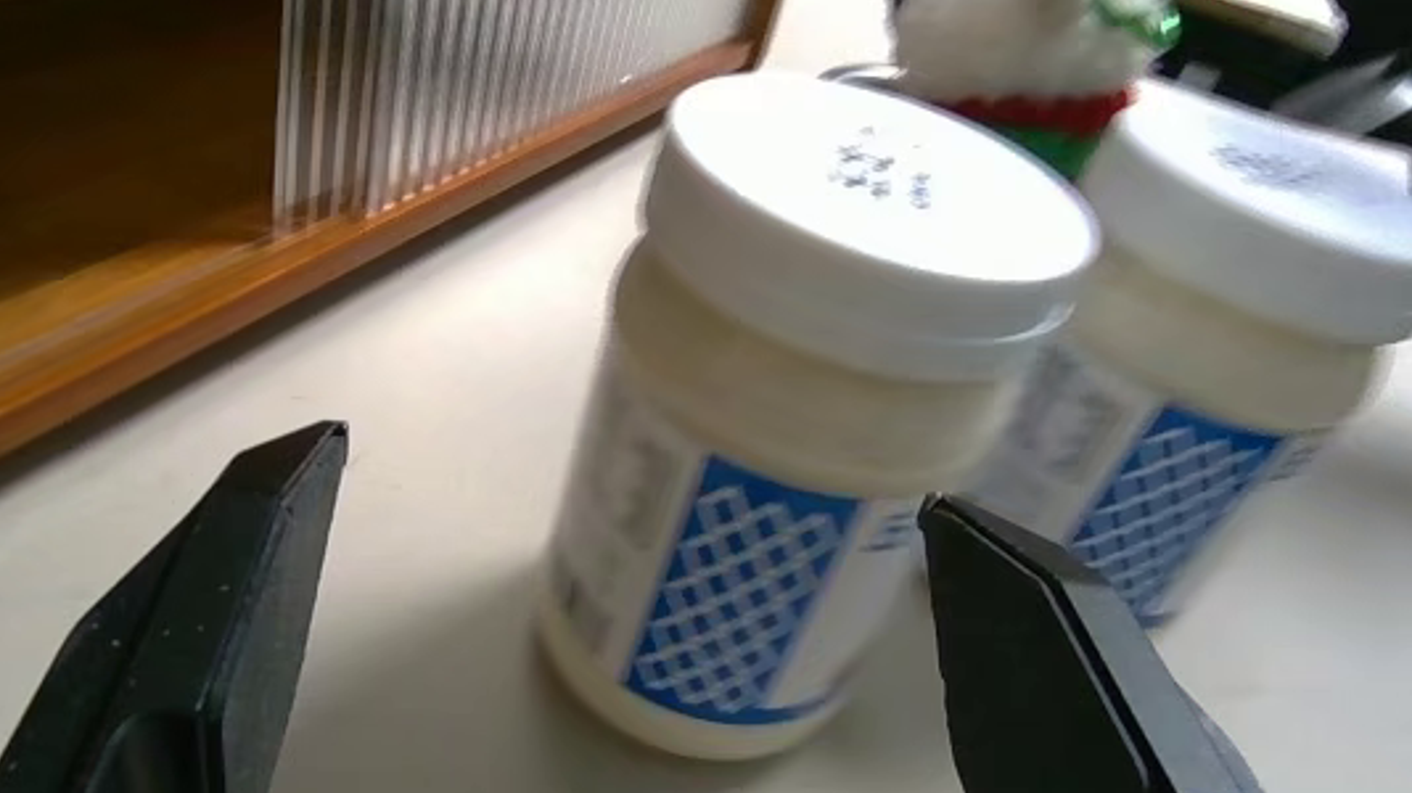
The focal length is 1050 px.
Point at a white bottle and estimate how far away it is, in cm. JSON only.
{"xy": [850, 273], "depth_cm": 11.9}
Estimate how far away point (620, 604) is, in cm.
16.0
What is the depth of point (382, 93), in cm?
24.1
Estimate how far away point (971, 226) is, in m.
0.130
